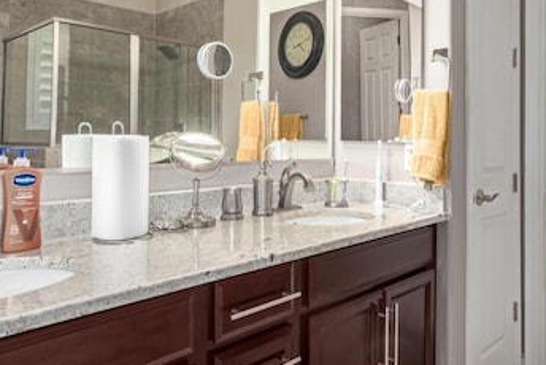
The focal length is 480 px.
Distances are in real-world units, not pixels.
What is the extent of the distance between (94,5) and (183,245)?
774mm

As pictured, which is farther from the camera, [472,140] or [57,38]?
[472,140]

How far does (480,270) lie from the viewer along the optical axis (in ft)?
6.48

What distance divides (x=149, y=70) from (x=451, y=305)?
140cm

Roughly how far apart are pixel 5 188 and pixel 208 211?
68 centimetres

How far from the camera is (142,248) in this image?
126cm

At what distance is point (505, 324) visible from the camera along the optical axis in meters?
2.19

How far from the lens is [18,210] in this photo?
1225 mm

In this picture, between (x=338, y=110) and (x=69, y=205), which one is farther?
(x=338, y=110)

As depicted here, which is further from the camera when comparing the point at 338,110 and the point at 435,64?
the point at 338,110

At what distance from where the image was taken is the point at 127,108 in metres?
1.53

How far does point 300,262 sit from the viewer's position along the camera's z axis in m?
1.29

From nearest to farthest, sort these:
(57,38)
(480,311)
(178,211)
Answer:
(57,38) < (178,211) < (480,311)

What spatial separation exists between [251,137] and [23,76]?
850 millimetres

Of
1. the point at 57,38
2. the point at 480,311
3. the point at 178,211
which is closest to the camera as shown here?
the point at 57,38

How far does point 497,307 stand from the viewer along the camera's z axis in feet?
6.95

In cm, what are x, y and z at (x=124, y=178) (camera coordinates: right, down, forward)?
(-39, -2, 132)

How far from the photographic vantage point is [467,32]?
183 centimetres

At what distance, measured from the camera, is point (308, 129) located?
2.15 meters

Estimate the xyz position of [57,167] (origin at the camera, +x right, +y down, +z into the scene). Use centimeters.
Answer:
(-60, -5, 141)

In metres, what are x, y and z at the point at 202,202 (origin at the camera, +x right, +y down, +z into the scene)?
(-0.24, 0.06, 1.72)

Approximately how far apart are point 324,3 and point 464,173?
1.01 m

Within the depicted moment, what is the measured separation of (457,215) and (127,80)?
1312 mm
